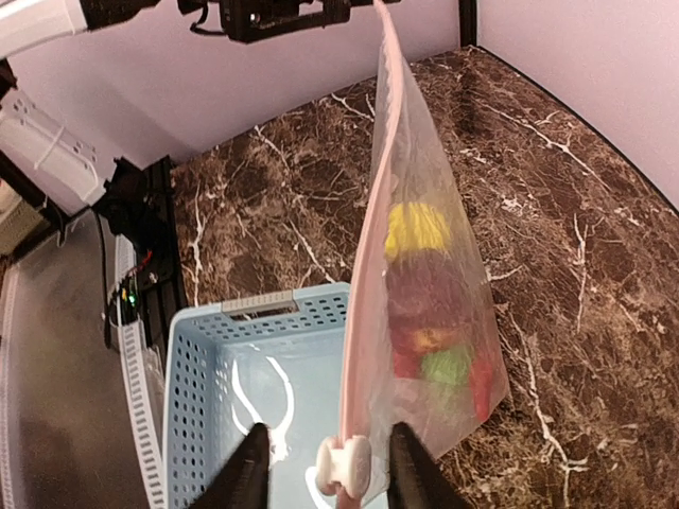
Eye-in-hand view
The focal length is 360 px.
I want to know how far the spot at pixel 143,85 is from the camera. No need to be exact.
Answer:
Looks like 56 centimeters.
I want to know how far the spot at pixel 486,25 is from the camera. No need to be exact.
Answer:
Looks like 63 centimeters.
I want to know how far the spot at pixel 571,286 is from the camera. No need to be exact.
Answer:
Looks like 37 centimeters.
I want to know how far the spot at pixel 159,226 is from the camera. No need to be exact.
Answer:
Looks like 54 centimeters.
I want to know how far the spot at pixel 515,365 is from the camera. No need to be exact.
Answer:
Looks like 35 centimeters.
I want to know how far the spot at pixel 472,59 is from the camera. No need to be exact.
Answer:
Looks like 64 centimeters.
